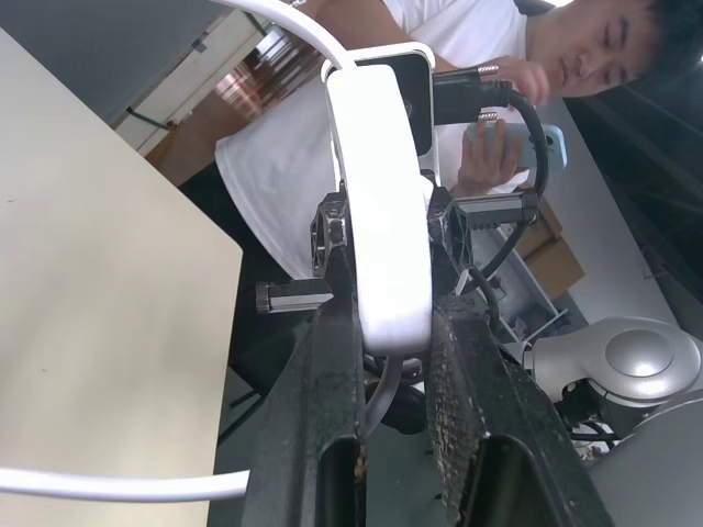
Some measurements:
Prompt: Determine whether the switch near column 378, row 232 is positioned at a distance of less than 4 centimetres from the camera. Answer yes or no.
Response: no

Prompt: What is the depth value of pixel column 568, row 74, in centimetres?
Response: 73.0 centimetres

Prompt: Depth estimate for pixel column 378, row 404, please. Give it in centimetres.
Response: 10.0 centimetres

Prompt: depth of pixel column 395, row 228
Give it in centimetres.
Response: 8.3 centimetres

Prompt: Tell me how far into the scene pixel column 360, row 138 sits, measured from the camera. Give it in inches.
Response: 3.5 inches

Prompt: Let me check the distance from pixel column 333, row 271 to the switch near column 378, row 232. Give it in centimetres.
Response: 1.9 centimetres

